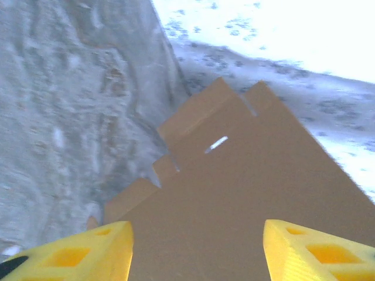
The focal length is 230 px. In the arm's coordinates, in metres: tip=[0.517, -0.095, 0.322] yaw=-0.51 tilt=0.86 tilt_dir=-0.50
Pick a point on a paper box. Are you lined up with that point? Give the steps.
Paper box: at (246, 194)
Going straight down, the gripper lands at: (3, 101)
Error right in the picture ≈ 0.173 m
Error up in the picture ≈ -0.117 m
Picture right, in the arm's axes = (cos(yaw), sin(yaw)) = (cos(-0.51), sin(-0.51)) = (0.873, -0.488)
Picture up, in the arm's axes = (-sin(yaw), cos(yaw)) = (0.488, 0.873)
Move = error right * picture right + error up * picture up = 0.173 * (0.873, -0.488) + (-0.117) * (0.488, 0.873) = (0.094, -0.187) m
Target = tip + move = (0.517, -0.095) + (0.094, -0.187) = (0.611, -0.282) m
Length of the move = sqrt(0.094^2 + (-0.187)^2) = 0.209 m
Lined up (within 0.02 m)? 0.209 >= 0.02, so no
